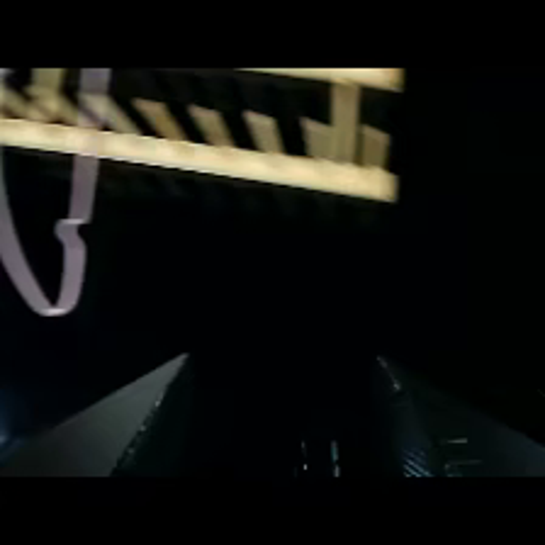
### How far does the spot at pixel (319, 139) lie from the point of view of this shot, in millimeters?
506 millimeters

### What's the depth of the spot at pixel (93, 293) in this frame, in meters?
0.507 meters

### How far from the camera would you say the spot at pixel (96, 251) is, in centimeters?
51.2 centimeters

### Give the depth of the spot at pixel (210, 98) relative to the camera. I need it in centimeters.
52.2 centimeters

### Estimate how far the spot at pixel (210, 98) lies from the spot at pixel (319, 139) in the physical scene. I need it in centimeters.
10.6 centimeters

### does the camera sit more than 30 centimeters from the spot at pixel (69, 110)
Yes

